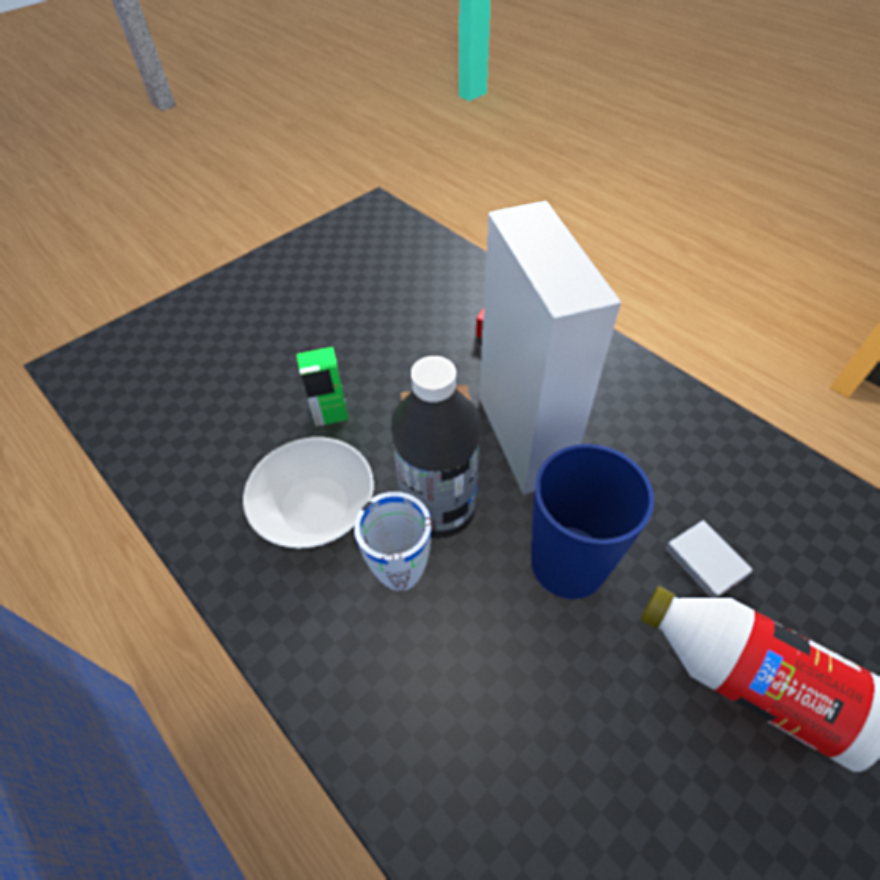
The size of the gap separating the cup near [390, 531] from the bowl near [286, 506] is 0.8 in.
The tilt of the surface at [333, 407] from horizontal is 90 deg.
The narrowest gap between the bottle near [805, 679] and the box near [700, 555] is 0.8 in.
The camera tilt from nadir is 37 deg.
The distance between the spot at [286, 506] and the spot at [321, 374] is 4.9 in.
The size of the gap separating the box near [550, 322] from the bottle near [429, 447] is 1.7 in.
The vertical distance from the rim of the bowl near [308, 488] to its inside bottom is 1.1 in.
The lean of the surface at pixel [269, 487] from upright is 45 deg.
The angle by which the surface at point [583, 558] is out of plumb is 4 deg.
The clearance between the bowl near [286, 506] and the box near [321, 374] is 1.5 in.
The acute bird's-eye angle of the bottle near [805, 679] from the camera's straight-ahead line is 55 deg.
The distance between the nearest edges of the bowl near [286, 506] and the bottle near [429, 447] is 0.9 in.
